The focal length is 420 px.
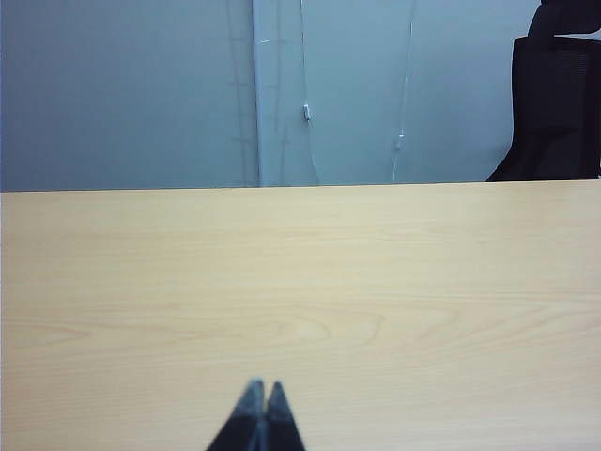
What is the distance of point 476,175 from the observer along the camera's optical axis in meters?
2.120

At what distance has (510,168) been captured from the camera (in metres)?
1.683

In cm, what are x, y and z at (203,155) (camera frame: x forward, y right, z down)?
(200.3, -49.4, -33.4)

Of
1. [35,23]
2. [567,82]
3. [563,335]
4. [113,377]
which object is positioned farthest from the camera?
[35,23]

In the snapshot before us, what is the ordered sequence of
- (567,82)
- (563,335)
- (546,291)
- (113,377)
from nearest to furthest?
(113,377) → (563,335) → (546,291) → (567,82)

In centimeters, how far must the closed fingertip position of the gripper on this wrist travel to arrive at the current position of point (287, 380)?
25.5

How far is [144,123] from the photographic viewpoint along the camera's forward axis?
6.284 ft

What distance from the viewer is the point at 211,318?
407 millimetres

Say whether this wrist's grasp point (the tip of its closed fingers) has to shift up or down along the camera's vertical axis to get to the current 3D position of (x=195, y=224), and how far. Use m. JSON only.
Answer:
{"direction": "up", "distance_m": 0.042}

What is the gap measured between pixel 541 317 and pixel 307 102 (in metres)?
1.664

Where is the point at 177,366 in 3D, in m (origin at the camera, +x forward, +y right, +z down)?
(0.348, -0.107, 0.114)

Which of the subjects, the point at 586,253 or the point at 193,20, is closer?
the point at 586,253

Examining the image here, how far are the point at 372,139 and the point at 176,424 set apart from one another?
1.847m

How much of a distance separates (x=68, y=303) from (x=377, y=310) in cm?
30.9

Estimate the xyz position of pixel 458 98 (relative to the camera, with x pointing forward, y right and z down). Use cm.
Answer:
(195.9, 68.7, -58.8)

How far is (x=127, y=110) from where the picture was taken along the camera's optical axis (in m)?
1.883

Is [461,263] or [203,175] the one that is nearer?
[461,263]

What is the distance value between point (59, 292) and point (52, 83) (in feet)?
5.672

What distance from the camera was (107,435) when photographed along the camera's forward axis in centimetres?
29.0

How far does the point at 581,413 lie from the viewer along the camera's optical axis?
307 mm

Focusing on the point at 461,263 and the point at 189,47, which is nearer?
the point at 461,263

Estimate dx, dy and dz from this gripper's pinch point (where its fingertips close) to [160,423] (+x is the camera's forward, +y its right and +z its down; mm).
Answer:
(204, -94, 99)

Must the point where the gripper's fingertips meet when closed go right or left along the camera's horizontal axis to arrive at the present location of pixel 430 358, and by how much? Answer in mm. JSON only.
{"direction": "right", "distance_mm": 112}

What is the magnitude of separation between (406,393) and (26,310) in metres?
0.363

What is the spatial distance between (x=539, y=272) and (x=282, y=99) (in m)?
1.601

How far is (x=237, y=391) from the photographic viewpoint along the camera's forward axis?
0.325 metres

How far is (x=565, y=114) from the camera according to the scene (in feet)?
4.476
